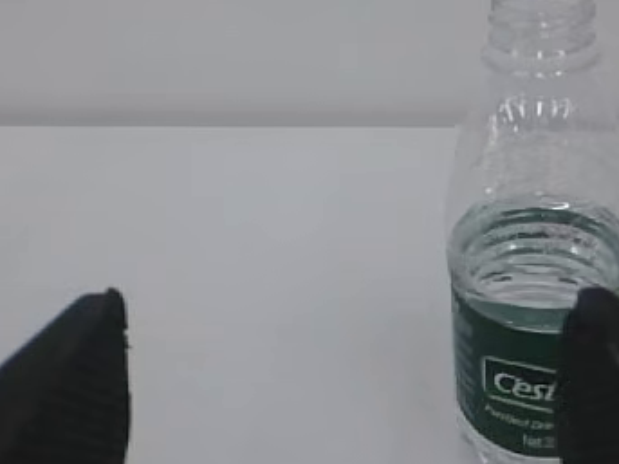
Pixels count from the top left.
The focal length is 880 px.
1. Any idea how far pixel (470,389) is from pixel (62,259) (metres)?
0.257 m.
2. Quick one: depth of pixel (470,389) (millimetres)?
303 mm.
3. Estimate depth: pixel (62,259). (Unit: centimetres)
47.9 cm.
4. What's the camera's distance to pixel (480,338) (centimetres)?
28.5 cm.
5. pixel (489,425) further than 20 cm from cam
Yep.
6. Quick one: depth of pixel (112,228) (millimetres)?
496 mm.
